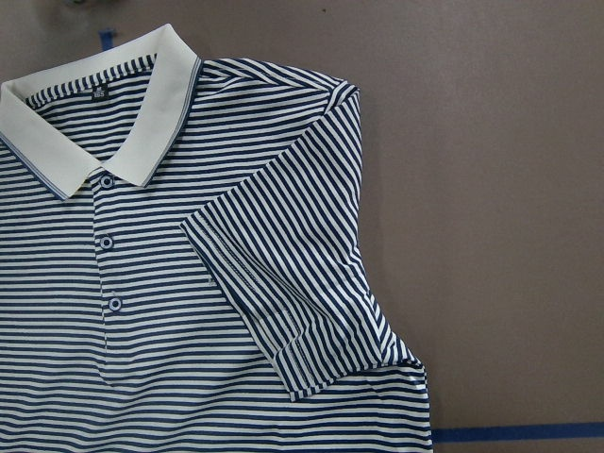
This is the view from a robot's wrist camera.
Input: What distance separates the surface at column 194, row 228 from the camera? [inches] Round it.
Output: 13 inches.
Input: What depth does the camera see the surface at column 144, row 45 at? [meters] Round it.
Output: 0.36 meters.
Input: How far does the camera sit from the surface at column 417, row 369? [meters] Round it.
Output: 0.30 meters.
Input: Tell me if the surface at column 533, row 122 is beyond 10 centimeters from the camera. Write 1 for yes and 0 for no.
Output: 1
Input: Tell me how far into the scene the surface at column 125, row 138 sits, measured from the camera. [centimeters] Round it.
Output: 36 centimeters.
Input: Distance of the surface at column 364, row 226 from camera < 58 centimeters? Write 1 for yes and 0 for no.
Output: 1
